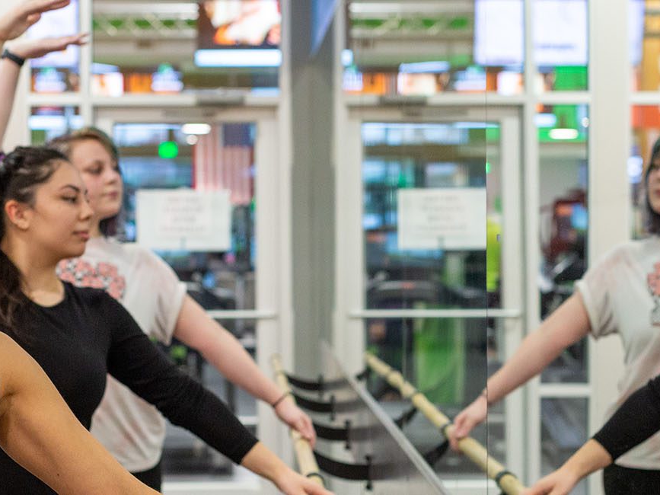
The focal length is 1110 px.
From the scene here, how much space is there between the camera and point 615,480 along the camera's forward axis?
84.1 inches

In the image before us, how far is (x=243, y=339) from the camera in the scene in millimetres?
5728

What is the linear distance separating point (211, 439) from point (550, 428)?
0.74m

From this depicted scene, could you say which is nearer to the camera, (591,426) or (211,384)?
(591,426)

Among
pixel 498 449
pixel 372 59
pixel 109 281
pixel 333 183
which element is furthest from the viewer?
pixel 333 183

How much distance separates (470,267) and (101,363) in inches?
48.8

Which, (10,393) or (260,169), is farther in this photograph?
(260,169)

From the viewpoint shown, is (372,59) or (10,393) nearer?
(10,393)

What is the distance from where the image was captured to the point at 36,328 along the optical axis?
2219mm

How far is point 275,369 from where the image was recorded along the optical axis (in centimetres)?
465

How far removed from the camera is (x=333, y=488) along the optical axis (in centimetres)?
410

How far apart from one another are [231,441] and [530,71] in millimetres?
978

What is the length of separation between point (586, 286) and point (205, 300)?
359cm

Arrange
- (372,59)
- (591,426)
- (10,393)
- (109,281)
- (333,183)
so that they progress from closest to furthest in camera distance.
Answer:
(10,393), (591,426), (109,281), (372,59), (333,183)

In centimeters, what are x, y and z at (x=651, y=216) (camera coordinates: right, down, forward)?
(60, -6, 209)

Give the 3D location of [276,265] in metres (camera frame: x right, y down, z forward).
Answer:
(-0.28, 0.09, 5.74)

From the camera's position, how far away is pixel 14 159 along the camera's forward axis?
2495 millimetres

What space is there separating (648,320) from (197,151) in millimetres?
3772

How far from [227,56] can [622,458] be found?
390cm

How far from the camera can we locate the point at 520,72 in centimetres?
231

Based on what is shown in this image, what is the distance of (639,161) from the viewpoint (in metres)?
2.11

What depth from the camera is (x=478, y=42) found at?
2.76 metres

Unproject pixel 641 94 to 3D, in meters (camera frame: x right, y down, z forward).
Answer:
(0.58, -0.29, 2.09)
